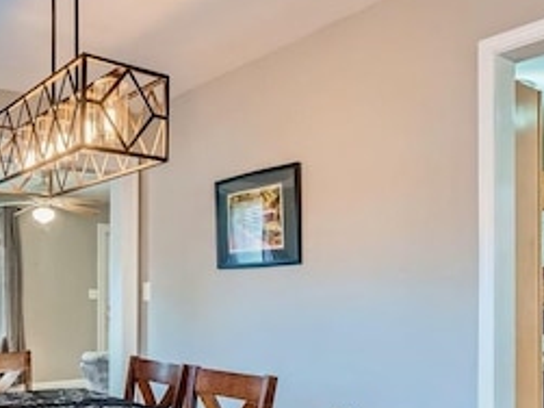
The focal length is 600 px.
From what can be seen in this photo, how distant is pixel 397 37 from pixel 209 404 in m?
1.72

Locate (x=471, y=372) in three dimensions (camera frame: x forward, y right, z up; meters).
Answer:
(2.36, 0.74, -0.65)

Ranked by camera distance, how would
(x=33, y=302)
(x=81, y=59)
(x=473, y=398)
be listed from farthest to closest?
(x=33, y=302) > (x=473, y=398) > (x=81, y=59)

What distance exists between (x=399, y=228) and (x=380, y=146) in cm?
38

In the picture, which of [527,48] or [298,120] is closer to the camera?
[527,48]

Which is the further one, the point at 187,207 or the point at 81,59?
the point at 187,207

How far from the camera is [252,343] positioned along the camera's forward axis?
3234 mm

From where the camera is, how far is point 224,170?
3528 millimetres

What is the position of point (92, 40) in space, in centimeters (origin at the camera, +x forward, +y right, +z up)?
(310, -93, 82)

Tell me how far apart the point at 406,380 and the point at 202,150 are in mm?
1842

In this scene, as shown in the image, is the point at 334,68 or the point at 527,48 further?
the point at 334,68

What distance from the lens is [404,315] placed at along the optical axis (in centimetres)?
261

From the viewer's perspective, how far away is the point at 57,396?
223 cm

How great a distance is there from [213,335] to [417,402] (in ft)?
4.42

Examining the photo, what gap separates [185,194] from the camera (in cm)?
379

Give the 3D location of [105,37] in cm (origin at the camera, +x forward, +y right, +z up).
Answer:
(309, -86, 82)

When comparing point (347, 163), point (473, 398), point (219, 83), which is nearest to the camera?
point (473, 398)

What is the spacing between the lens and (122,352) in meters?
3.90

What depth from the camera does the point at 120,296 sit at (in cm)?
398

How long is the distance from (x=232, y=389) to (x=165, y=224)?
6.50 ft

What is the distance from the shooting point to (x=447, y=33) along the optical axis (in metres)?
2.62

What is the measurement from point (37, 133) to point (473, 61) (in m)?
1.64

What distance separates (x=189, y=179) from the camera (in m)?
3.76
